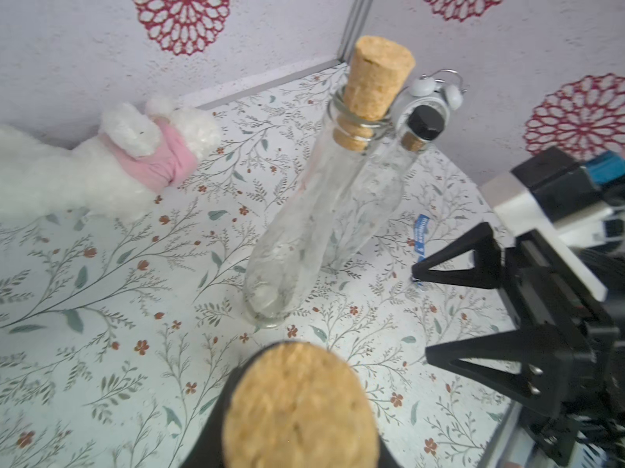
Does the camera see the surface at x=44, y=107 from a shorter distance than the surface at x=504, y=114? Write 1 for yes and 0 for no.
1
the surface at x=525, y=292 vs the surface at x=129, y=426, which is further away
That would be the surface at x=129, y=426.
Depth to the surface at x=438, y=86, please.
Depth: 541 mm.
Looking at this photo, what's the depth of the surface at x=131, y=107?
The depth is 279 mm.
